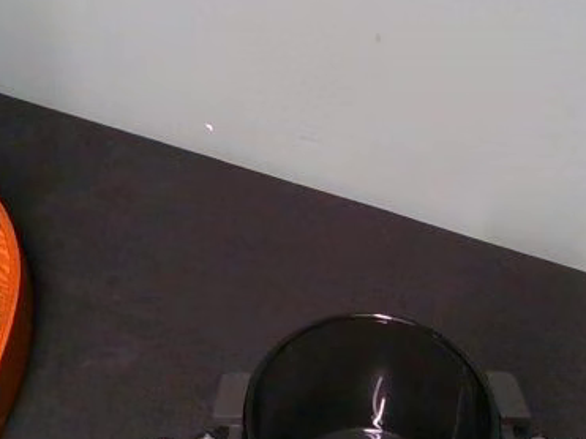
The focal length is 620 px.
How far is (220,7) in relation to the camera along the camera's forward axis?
0.322 meters

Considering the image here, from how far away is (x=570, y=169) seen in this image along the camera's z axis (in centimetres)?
27.4

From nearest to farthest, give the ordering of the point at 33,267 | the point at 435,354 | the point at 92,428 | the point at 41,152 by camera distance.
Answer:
1. the point at 435,354
2. the point at 92,428
3. the point at 33,267
4. the point at 41,152

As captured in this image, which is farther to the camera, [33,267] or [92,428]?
[33,267]

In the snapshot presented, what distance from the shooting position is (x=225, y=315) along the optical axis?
277 mm

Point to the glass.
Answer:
[373,425]

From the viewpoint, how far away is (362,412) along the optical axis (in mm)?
196

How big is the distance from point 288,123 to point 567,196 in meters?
0.150

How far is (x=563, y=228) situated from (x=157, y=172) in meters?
0.226

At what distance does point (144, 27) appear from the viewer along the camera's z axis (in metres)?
0.355

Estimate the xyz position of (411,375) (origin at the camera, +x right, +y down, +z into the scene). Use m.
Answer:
(0.036, 0.047, 0.187)

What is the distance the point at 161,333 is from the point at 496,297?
0.492 feet

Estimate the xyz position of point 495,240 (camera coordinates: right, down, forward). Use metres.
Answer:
(0.105, 0.011, 0.315)

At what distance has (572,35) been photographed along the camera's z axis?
24.4 cm

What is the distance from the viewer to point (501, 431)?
15.7cm

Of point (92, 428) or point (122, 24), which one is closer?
point (92, 428)

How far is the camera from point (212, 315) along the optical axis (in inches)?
10.92

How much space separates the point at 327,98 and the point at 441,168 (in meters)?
0.068
